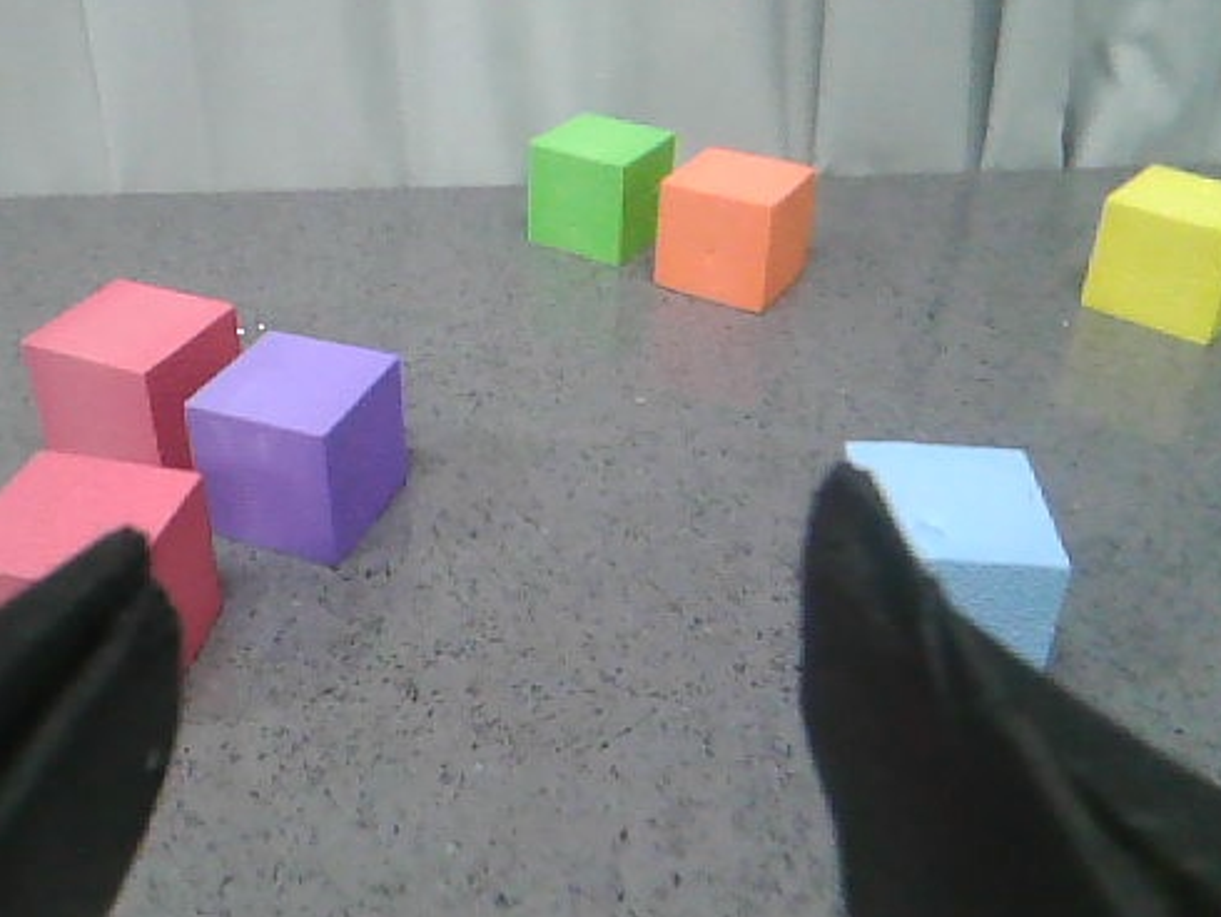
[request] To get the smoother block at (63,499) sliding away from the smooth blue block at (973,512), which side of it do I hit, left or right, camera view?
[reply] right
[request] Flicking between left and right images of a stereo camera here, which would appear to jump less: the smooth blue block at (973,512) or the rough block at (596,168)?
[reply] the rough block
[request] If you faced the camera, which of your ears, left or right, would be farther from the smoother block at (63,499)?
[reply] left
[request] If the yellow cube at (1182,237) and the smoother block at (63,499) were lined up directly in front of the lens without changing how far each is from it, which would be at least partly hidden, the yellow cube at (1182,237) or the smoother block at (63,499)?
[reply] the yellow cube
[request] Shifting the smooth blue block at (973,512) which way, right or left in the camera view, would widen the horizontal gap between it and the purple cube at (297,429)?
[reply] right
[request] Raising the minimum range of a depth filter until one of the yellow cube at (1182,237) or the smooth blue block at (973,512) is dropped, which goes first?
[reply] the smooth blue block
